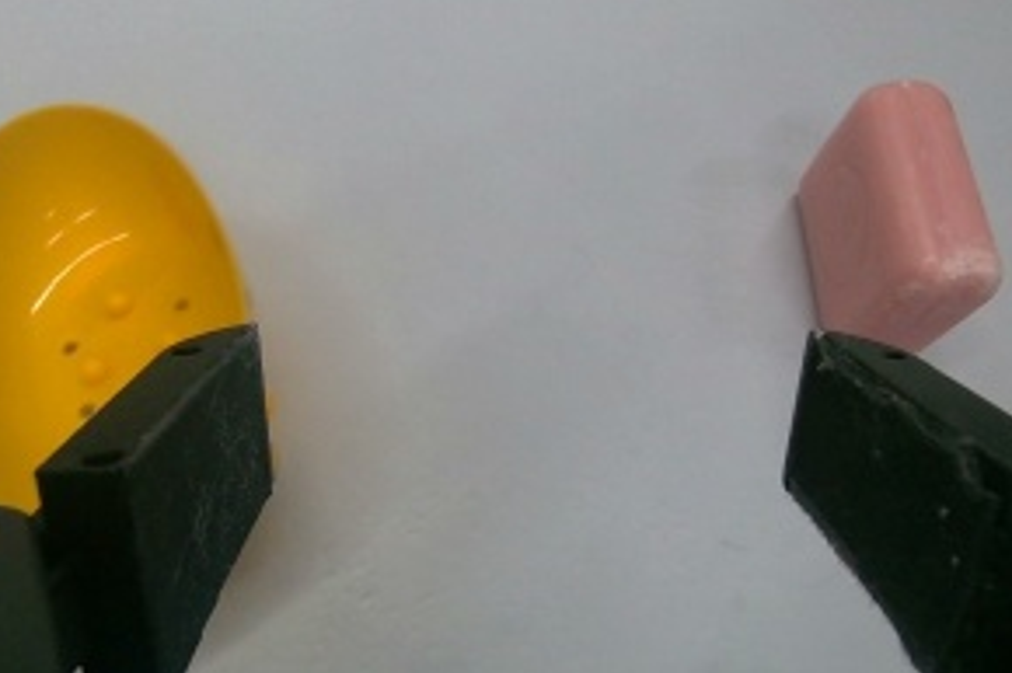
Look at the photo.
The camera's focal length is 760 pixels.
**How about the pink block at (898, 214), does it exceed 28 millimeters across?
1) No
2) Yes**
2

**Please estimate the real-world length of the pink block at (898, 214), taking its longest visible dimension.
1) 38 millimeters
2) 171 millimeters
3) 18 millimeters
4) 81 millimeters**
4

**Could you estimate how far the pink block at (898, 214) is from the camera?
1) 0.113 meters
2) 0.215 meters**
2

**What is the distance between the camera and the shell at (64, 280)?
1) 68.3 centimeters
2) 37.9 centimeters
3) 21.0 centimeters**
3

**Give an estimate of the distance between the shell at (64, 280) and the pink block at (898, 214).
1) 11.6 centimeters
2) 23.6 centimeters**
2

